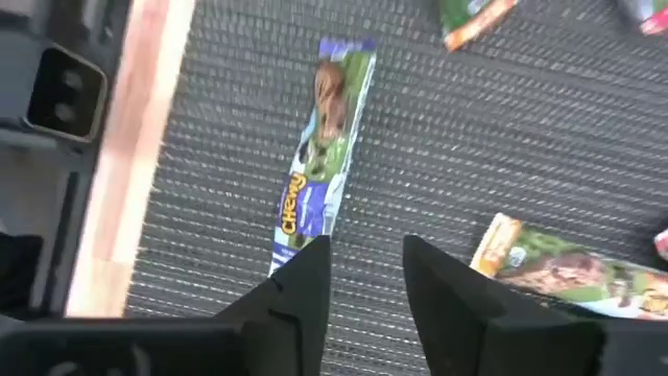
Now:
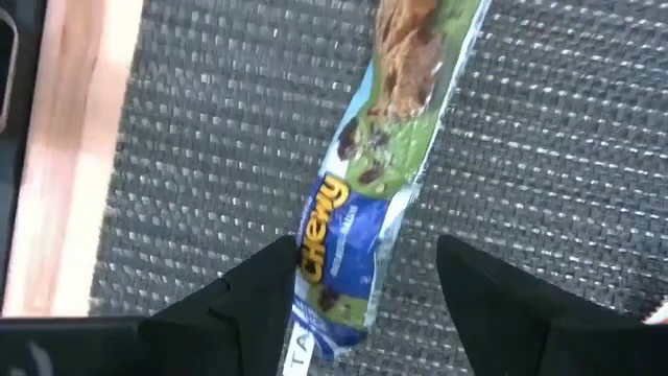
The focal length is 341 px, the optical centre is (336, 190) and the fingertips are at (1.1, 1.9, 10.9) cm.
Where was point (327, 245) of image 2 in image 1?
[297, 211]
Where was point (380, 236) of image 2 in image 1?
[325, 203]
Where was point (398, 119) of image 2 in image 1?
[328, 139]
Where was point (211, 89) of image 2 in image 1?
[221, 115]
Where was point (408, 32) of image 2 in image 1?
[331, 93]
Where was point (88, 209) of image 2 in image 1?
[139, 190]
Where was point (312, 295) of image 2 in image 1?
[291, 240]
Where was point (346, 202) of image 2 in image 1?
[305, 186]
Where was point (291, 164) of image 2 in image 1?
[271, 160]
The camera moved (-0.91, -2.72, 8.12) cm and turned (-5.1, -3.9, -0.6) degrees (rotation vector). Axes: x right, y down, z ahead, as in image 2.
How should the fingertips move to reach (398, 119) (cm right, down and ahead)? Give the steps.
Match in image 1: (328, 139)
Lens distortion: small
Corrected for the turn = (328, 139) rotated by (5.1, 3.9, 0.6) degrees = (352, 107)
Shift in x = 352 − 398 = -46 px
Pixels from centre = 352 − 336 = 16 px
Depth = (focal length × move right − pixels from centre × move ahead) ÷ shift = (341 × (-0.91) − 16 × 8.12) ÷ (-46) = (-310.31 − 129.92) ÷ (-46) = -440.23 ÷ (-46) = 9.6 cm
Right of the camera = (x − centre x) × depth ÷ focal length = (398 − 336) × 9.6 ÷ 341 = 1.7 cm
Down from the camera = (y − centre y) × depth ÷ focal length = (119 − 190) × 9.6 ÷ 341 = -2.0 cm
Offset = (right, down, depth) − fingertips = (1.7, -2.0, 9.6) − (1.1, 1.9, 10.9) = (0.6, -3.9, -1.3) cm
Would the fingertips close on that exact spot? no
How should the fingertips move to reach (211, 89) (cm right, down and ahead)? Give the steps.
Match in image 1: (221, 115)
Lens distortion: small
Corrected for the turn = (221, 115) rotated by (5.1, 3.9, 0.6) degrees = (245, 83)
Shift in x = 245 − 211 = 34 px
Pixels from centre = 245 − 336 = -91 px
Depth = (focal length × move right − pixels from centre × move ahead) ÷ shift = (341 × (-0.91) − (-91) × 8.12) ÷ 34 = (-310.31 − (-738.92)) ÷ 34 = 428.61 ÷ 34 = 12.6 cm
Right of the camera = (x − centre x) × depth ÷ focal length = (211 − 336) × 12.6 ÷ 341 = -4.6 cm
Down from the camera = (y − centre y) × depth ÷ focal length = (89 − 190) × 12.6 ÷ 341 = -3.7 cm
Offset = (right, down, depth) − fingertips = (-4.6, -3.7, 12.6) − (1.1, 1.9, 10.9) = (-5.7, -5.6, 1.7) cm
Would the fingertips close on that exact spot? no
